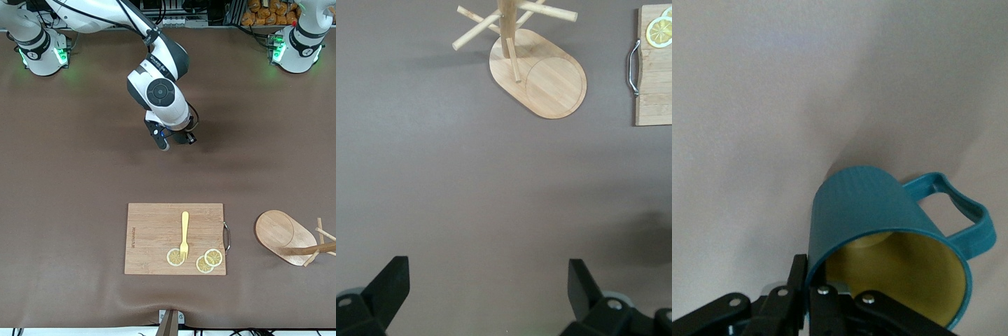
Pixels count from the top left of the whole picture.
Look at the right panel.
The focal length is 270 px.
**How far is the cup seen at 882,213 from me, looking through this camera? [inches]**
5 in

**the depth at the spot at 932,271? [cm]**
16 cm

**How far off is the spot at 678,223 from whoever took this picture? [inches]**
9 in

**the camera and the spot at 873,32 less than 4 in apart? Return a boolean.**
false

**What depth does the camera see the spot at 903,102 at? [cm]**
21 cm

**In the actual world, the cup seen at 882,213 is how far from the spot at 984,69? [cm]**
15 cm

